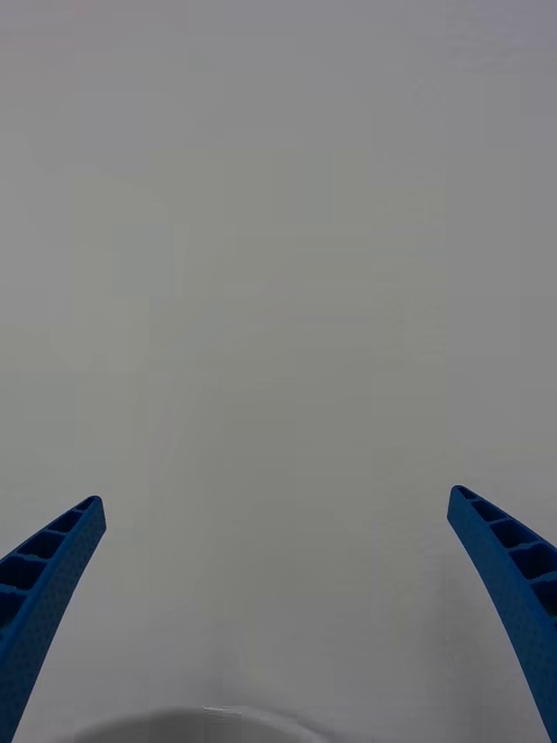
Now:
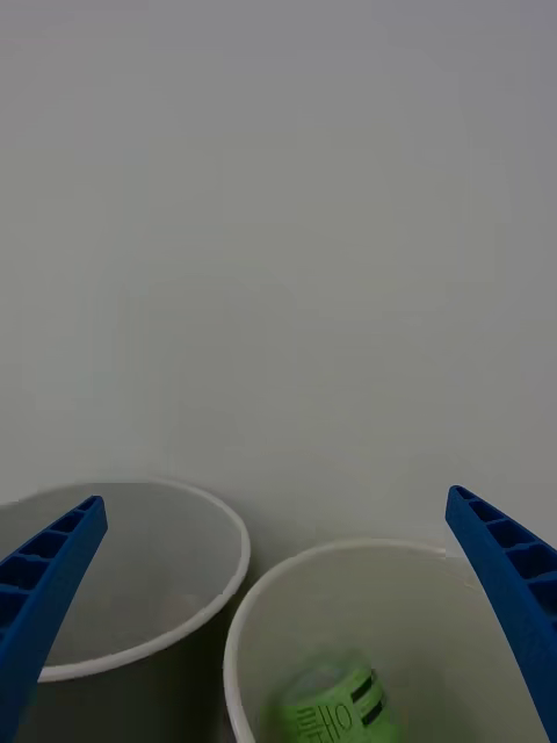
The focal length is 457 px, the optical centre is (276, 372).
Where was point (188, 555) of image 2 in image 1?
out of view
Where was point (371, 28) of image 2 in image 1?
out of view
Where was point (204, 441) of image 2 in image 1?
[356, 647]
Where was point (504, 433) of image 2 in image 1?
out of view
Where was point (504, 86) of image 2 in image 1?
out of view
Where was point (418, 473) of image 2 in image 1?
out of view
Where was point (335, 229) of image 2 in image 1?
out of view
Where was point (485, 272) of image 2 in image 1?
out of view
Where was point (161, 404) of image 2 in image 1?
[274, 568]
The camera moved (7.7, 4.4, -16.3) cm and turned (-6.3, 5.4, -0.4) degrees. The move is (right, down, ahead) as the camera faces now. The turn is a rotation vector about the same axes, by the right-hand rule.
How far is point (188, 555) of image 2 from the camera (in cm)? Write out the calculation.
Same point in image 1: out of view, so can't triangulate
Depth by eye ≈ 38.0 cm
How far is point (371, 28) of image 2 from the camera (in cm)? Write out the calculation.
Same point in image 1: out of view, so can't triangulate
Depth by eye ≈ 29.4 cm
